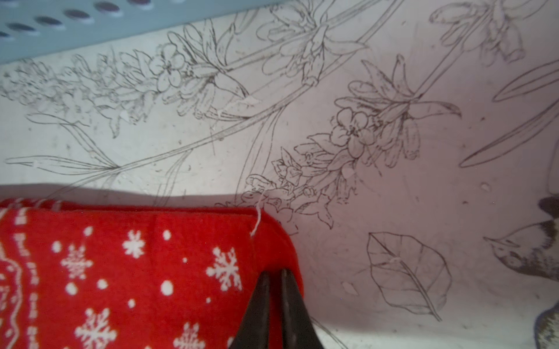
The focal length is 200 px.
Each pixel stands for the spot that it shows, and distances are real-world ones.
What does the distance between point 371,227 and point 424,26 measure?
89 millimetres

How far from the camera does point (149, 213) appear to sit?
0.100 meters

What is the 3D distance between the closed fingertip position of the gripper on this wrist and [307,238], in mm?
26

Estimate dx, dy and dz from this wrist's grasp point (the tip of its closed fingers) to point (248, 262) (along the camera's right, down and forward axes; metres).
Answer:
(-0.013, -0.009, 0.000)

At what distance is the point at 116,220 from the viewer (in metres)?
0.098

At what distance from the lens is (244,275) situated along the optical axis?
96 millimetres

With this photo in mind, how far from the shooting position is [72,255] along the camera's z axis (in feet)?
0.325

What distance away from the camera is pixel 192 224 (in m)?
0.096

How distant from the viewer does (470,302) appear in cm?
9.3

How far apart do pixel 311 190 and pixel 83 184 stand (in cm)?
13.5

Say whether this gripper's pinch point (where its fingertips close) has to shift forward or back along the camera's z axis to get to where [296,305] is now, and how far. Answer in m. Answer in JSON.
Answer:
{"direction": "back", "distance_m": 0.024}

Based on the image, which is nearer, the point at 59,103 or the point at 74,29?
the point at 74,29

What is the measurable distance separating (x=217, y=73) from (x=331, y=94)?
6.0 cm

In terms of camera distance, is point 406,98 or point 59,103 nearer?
point 406,98

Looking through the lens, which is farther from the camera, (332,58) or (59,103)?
(59,103)

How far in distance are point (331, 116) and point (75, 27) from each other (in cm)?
12.9

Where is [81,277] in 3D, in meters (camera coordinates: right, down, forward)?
(-0.099, 0.051, 0.100)

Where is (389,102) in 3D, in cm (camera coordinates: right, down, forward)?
(5.4, -3.0, 9.2)

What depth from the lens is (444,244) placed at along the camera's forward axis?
93mm

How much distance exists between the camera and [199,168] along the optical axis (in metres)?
0.107

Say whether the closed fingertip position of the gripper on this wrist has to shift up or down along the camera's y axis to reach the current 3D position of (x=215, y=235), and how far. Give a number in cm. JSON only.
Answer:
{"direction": "up", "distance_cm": 2.2}

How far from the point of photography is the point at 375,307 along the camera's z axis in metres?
0.099

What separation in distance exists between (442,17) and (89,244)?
0.194 meters

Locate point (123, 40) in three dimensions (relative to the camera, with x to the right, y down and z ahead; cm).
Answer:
(-8.3, -6.7, 10.8)

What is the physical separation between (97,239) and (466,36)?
0.635 feet
